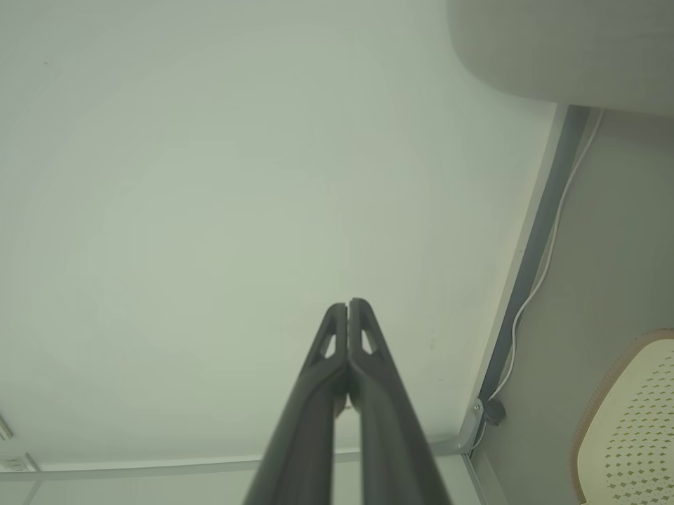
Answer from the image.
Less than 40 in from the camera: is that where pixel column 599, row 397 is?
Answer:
yep
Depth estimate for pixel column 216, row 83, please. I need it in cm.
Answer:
It's roughly 57.9 cm from the lens.
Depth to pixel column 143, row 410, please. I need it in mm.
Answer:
Maybe 870 mm.
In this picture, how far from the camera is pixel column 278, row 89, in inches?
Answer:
I'd say 23.3 in.
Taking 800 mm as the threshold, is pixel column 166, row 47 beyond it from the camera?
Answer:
nope
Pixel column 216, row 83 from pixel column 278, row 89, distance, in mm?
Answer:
About 98 mm apart.
